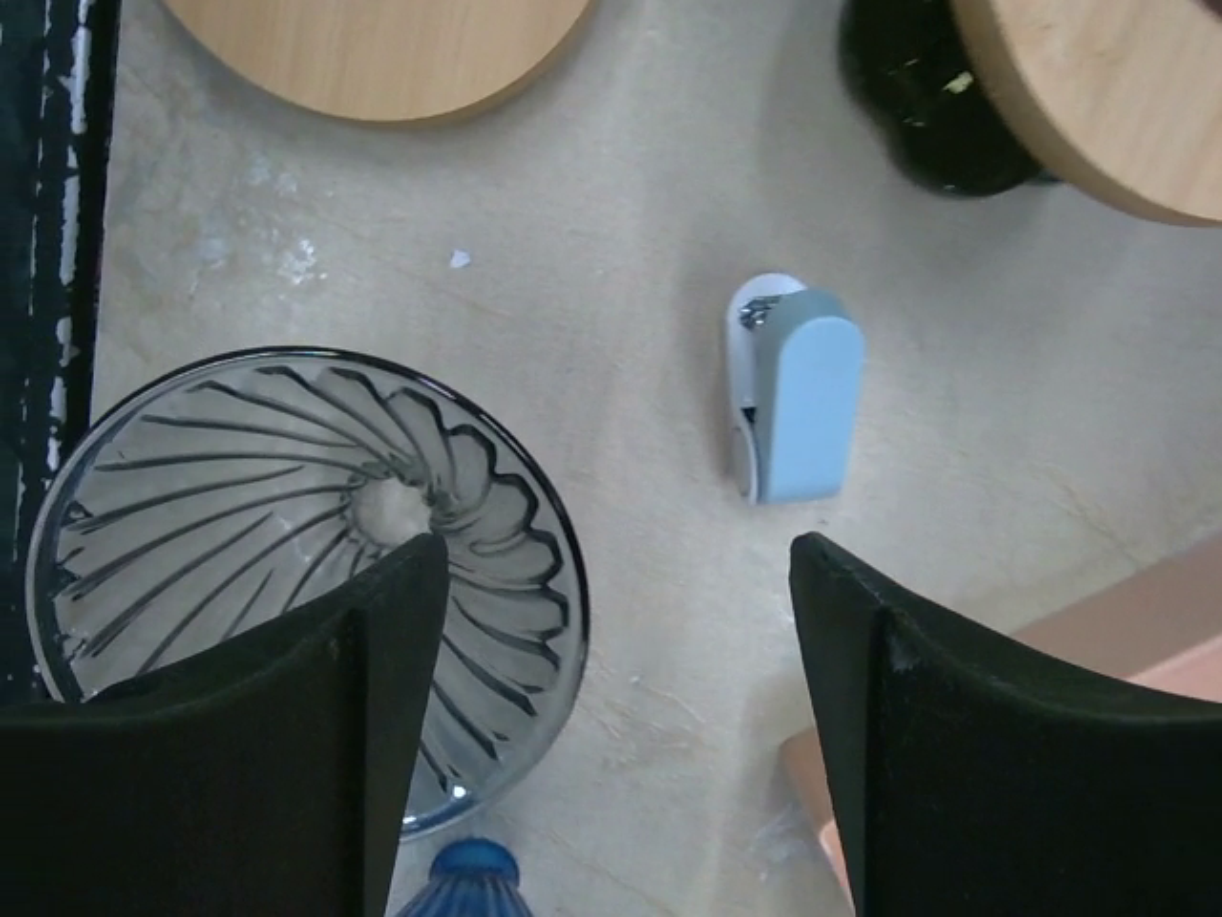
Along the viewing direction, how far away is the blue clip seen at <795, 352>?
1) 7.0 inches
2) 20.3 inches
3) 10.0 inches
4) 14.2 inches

1) 7.0 inches

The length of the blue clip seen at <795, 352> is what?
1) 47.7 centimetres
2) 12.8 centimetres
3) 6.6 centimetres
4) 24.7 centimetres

3) 6.6 centimetres

